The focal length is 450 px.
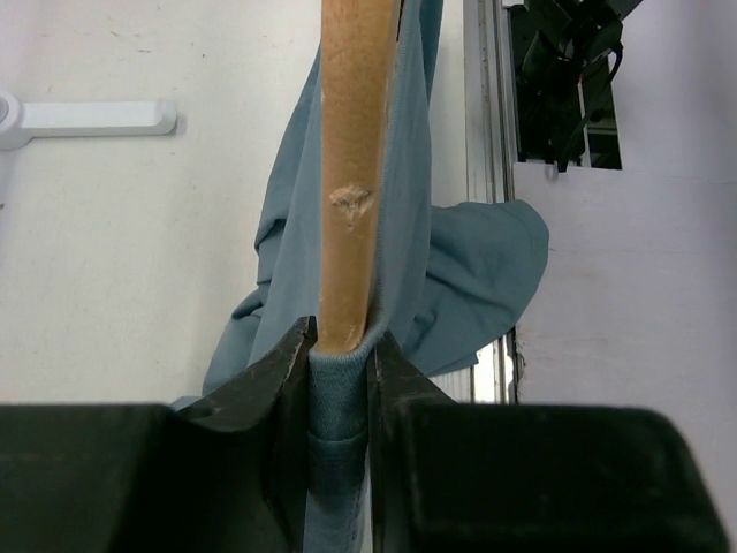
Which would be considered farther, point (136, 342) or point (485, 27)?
point (485, 27)

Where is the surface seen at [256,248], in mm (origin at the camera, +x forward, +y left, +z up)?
(444, 102, 32)

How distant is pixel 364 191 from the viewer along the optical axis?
8.9 centimetres

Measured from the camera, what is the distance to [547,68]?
46.4 centimetres

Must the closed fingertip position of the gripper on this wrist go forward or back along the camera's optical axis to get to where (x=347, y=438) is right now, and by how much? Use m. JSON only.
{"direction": "back", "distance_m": 0.035}

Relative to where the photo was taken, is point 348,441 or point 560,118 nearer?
point 348,441

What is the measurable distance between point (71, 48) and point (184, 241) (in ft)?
0.929

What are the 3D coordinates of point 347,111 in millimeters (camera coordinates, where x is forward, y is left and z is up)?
(80, 2, 30)

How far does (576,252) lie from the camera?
0.456m

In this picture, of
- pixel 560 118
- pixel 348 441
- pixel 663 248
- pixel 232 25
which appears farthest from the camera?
pixel 232 25

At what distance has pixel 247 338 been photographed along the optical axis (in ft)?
1.388

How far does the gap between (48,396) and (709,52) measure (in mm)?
802

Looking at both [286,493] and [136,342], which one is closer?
[286,493]

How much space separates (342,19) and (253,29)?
0.535m

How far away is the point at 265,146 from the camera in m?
0.484

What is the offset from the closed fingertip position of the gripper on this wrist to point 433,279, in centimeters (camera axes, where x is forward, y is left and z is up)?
(27.8, -7.5, 1.8)

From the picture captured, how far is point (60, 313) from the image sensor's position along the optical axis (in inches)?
16.99

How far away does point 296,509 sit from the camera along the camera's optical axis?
92 millimetres

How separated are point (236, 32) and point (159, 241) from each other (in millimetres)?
267

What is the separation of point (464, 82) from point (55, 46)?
1.550ft

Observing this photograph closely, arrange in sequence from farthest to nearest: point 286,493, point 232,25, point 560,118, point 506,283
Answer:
point 232,25
point 560,118
point 506,283
point 286,493

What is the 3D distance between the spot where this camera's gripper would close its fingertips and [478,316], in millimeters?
298

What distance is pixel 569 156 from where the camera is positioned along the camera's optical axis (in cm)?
48.0

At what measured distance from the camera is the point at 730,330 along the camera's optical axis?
438mm

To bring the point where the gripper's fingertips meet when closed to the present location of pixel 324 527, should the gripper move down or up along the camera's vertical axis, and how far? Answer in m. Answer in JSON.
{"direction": "down", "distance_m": 0.052}

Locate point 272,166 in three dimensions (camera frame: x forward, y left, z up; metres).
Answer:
(0.478, 0.092, 0.121)
